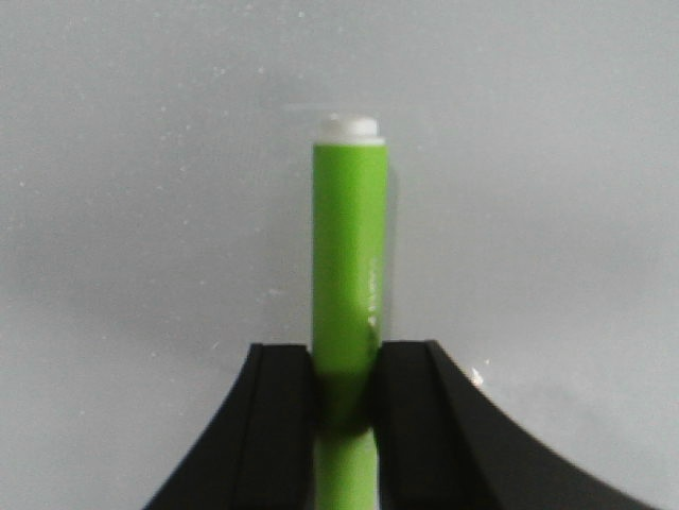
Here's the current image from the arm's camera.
- Need the farther of the spot at pixel (288, 455) and the spot at pixel (44, 408) from the camera.
- The spot at pixel (44, 408).
- Need the farther of the spot at pixel (163, 56) and the spot at pixel (121, 488) from the camera.
- The spot at pixel (121, 488).
- The spot at pixel (143, 28) is how far from the camera? Round it.
- ~11 centimeters.
